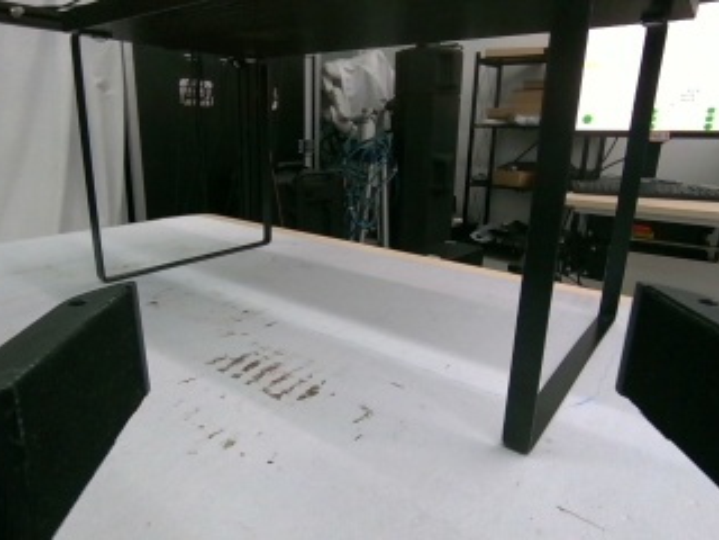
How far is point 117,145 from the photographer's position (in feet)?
3.48

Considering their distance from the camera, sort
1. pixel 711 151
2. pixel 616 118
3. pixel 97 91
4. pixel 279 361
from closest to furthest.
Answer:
pixel 279 361, pixel 97 91, pixel 616 118, pixel 711 151

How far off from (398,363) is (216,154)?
3.605 ft

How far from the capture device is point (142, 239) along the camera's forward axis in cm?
56.5

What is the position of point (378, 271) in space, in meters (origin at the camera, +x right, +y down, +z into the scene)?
(0.017, 0.001, 0.461)

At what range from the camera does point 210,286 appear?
41.0 cm

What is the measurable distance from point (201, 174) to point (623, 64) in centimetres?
122.4

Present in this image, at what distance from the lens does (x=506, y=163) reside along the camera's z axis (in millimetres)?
2638

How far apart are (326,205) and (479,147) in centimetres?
122.7

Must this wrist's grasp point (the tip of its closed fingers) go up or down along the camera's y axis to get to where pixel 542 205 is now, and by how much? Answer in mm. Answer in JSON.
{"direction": "up", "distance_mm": 30}

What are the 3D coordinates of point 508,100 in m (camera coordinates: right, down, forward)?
(0.776, -0.886, 2.581)

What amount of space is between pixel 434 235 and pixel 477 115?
94.7 centimetres

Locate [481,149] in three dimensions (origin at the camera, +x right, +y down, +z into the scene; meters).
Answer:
(0.655, -0.647, 2.660)

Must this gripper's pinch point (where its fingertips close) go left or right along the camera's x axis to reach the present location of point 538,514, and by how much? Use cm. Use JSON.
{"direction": "right", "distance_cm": 6.2}

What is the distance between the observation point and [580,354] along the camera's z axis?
30.5cm

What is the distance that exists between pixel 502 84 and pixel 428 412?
2656 millimetres

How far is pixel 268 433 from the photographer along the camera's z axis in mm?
222

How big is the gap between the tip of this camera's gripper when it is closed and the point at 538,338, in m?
0.11

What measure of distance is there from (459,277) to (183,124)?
0.97 m

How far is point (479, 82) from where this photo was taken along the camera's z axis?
2602 mm

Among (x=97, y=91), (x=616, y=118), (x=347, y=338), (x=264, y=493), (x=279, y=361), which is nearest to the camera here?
(x=264, y=493)

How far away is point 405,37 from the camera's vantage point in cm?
37.3

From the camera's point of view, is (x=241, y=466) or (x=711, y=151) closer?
(x=241, y=466)

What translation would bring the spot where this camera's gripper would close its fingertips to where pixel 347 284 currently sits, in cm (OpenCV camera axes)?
(-1.5, 0.6, 31.4)

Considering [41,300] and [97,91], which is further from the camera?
[97,91]

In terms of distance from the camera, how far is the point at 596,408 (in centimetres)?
25.0

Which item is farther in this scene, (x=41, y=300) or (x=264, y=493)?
(x=41, y=300)
